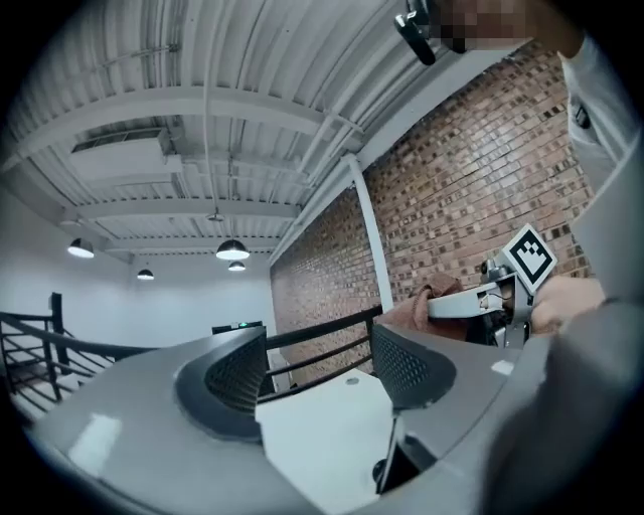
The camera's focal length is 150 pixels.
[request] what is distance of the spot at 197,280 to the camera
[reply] 14.3 ft.
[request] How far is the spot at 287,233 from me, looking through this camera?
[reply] 10.7 ft.
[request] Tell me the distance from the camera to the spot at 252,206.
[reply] 8.5 ft.
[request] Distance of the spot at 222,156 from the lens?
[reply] 4.6 ft.
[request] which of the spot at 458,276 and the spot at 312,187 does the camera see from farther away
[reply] The spot at 312,187.
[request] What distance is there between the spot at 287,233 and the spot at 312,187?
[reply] 4.9 ft.
